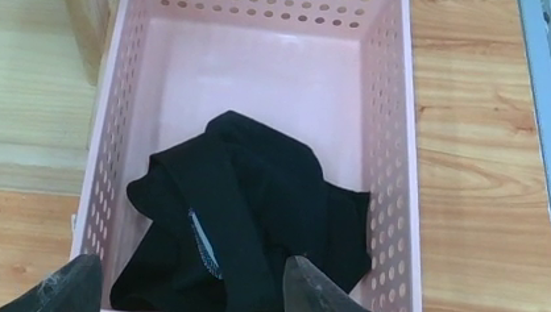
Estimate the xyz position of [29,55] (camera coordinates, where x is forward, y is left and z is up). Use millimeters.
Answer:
(459, 205, 84)

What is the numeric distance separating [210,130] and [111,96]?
2.80 inches

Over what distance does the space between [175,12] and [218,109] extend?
0.097m

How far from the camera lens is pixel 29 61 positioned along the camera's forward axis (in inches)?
17.99

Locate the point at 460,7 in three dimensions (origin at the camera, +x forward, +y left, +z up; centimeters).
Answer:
(56.0, -17.1, 13.8)

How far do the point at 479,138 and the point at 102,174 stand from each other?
1.037 feet

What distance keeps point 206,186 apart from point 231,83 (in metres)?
0.170

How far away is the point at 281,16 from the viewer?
1.621 ft

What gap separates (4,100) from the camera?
0.439 meters

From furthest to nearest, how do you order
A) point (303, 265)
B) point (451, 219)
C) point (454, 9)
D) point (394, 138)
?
point (454, 9)
point (451, 219)
point (394, 138)
point (303, 265)

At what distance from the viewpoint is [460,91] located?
517 millimetres

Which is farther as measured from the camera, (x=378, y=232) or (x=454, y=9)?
(x=454, y=9)

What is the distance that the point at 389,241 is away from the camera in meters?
0.387

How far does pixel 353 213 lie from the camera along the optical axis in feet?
1.327

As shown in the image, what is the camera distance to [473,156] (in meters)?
0.491

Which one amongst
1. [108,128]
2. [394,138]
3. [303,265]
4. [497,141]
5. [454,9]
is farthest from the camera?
[454,9]

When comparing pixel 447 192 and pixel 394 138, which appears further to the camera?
pixel 447 192

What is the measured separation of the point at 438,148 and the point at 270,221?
0.663ft

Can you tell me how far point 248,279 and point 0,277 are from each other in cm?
19.8

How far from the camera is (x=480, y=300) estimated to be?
436mm

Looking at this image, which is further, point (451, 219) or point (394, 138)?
point (451, 219)

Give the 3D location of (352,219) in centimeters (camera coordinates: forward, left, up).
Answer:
(40.2, -5.3, -4.5)

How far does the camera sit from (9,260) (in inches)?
15.31
